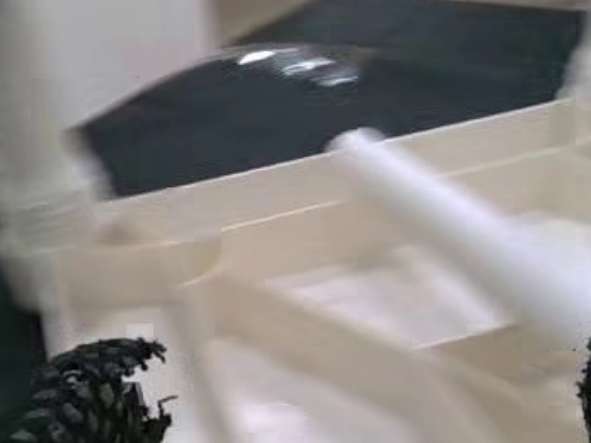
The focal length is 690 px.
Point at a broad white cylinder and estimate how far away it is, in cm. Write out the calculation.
Position in the image: (457, 230)
Edge pixels: (455, 265), (495, 212)
Size in pixels = sqrt((495 - 455)^2 + (265 - 212)^2) = 66 px
Real size ≈ 2.3 cm
Depth = focal length * real size / size in pixels = 690 * 2.3 / 66 = 24.0 cm
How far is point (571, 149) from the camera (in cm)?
35.6
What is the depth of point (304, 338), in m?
0.270
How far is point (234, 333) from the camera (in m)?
0.296
